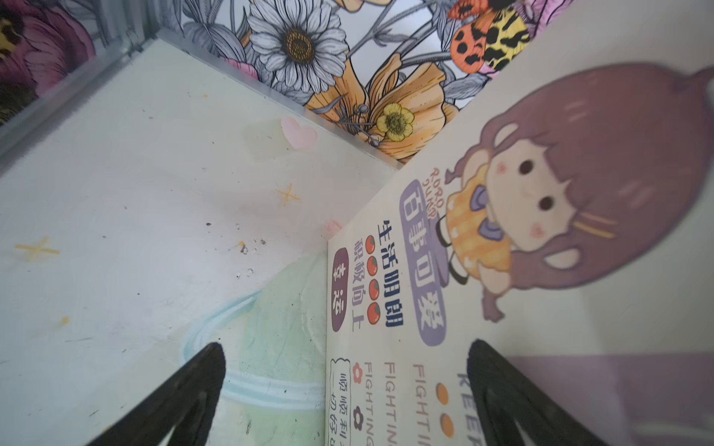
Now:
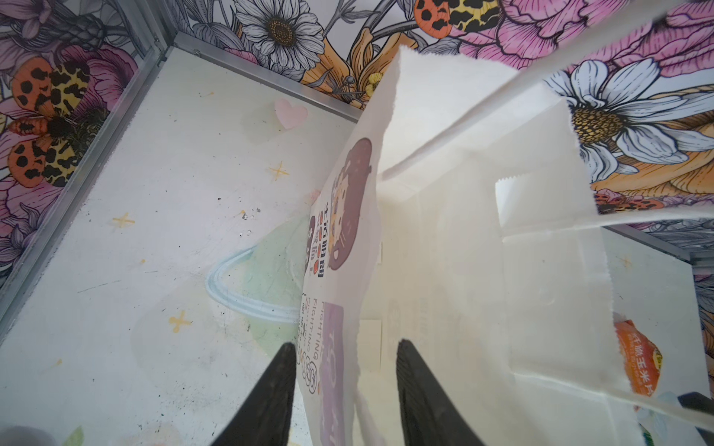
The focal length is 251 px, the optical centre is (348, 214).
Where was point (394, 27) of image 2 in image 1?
[427, 57]
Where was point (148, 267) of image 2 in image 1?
[74, 331]
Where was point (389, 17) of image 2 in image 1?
[424, 45]
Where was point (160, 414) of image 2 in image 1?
out of view
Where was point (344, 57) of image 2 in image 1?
[363, 83]
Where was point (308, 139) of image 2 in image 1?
[319, 163]
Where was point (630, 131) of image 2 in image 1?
hidden
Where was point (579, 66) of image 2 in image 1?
hidden
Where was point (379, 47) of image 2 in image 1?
[405, 76]
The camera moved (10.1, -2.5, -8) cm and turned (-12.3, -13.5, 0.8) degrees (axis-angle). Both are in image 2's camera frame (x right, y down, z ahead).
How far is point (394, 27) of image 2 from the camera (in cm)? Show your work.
Match in image 1: (427, 57)
Lens distortion: small, but non-square pixels can throw off triangulation
Estimated depth ≈ 31.1 cm
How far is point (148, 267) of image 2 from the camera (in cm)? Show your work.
Match in image 1: (74, 331)
Lens distortion: small, but non-square pixels can throw off triangulation
Estimated depth ≈ 30.5 cm
